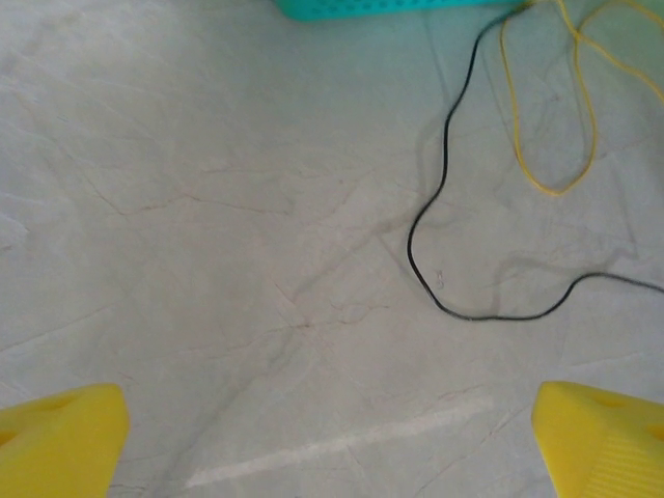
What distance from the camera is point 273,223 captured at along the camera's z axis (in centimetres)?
24.0

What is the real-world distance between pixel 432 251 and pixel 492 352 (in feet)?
0.251

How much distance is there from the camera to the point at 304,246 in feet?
0.796

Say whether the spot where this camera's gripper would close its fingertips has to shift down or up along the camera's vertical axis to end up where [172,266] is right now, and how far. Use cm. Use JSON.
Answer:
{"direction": "up", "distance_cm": 2.6}

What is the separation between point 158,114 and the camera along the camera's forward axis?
23.1 centimetres

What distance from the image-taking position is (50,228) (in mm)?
215

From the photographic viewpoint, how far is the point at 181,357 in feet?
0.736

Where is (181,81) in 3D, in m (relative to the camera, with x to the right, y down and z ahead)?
(-0.084, -0.098, 0.235)

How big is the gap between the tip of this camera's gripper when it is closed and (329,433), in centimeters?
16.2

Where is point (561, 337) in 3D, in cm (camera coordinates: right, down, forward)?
(16.0, 5.9, 27.4)

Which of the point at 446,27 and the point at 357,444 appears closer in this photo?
the point at 357,444

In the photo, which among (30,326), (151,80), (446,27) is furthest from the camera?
(446,27)

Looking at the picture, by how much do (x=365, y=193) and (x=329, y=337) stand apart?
0.297 feet

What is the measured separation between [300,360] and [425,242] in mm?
107

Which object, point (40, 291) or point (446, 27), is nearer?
point (40, 291)

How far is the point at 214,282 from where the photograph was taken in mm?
231

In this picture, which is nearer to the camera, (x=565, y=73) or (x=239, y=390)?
(x=239, y=390)

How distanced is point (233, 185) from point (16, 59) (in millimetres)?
132

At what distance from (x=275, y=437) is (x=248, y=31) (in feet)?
0.787

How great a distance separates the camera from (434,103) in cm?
26.7

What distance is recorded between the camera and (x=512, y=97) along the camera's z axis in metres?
0.279

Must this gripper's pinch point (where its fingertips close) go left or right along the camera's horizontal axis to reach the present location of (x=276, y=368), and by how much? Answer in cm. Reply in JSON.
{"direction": "left", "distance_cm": 2.9}

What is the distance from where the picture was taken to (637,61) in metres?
0.303

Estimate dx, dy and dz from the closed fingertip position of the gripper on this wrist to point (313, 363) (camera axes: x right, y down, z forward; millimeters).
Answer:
(-8, 31, 146)

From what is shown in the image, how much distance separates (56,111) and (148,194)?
6.6cm

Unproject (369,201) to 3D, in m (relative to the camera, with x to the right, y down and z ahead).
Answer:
(0.027, -0.030, 0.253)

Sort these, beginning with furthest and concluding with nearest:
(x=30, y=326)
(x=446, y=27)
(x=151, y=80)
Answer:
1. (x=446, y=27)
2. (x=151, y=80)
3. (x=30, y=326)
